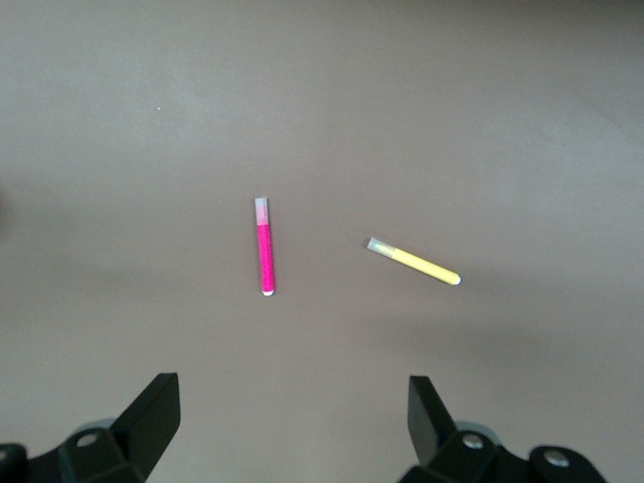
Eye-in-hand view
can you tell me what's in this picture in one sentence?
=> a pink marker and a yellow marker lie apart on a plain greyish surface, with two black gripper fingers at the bottom edge.
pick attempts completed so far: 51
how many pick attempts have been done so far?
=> 51 pick attempts
Work out how far the magenta-pink pen near column 267, row 247 is from the camera's viewpoint. Use cm.
=> 51.5 cm.
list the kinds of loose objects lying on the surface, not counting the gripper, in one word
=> markers
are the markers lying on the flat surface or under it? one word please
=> on
